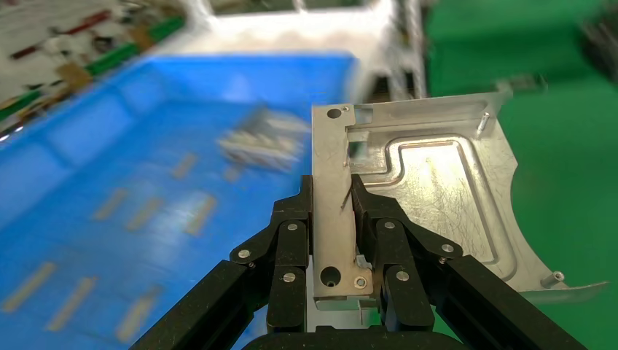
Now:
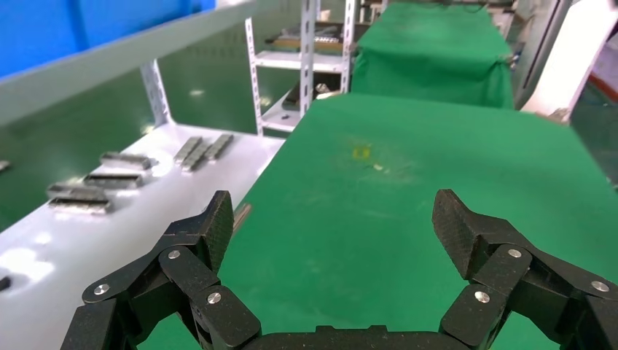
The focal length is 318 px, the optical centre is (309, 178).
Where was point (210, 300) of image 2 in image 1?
on the gripper
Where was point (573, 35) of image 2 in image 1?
out of view
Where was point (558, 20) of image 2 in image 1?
out of view
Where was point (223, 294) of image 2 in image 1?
on the gripper
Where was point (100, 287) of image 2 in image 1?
on the gripper
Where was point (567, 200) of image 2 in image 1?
out of view
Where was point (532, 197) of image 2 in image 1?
out of view
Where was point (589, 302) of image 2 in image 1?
on the gripper
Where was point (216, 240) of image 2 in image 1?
on the gripper
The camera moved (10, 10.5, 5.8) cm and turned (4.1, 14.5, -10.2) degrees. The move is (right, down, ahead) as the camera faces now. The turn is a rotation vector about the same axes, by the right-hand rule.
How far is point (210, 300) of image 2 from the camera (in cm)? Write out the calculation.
Match in image 1: it moves with the camera, so can't triangulate
Depth by eye ~ 8.7 cm
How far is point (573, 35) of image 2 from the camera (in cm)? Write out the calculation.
Match in image 1: out of view, so can't triangulate
Depth by eye ~ 142.3 cm
